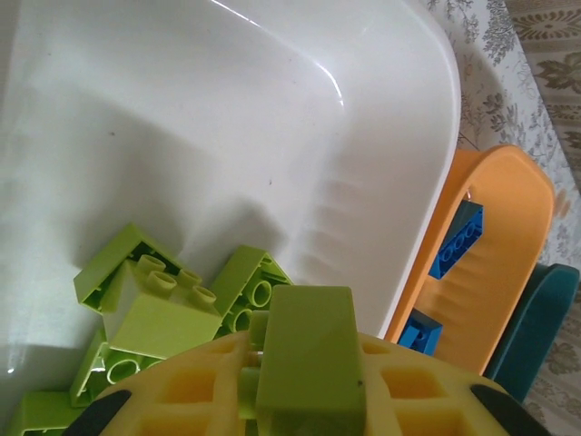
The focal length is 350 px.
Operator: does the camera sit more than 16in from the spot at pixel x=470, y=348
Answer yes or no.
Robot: No
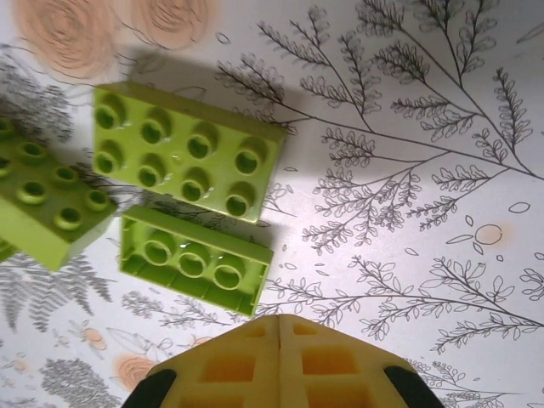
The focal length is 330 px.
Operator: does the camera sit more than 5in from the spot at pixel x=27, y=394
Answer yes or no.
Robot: Yes
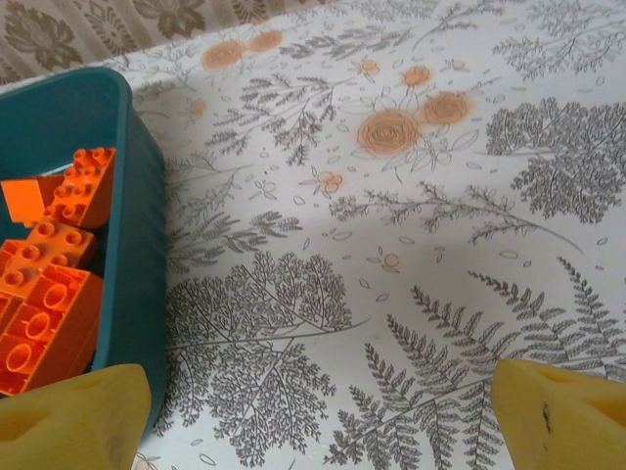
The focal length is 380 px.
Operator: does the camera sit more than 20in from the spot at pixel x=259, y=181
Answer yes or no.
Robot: No
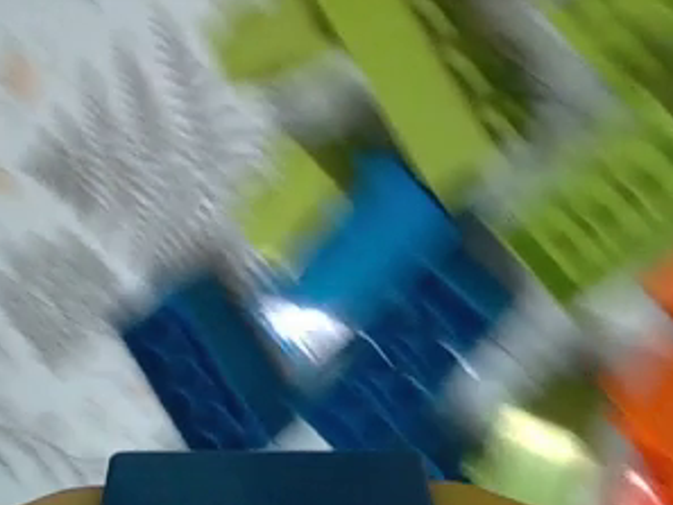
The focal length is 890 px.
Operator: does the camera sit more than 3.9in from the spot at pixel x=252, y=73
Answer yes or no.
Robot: Yes
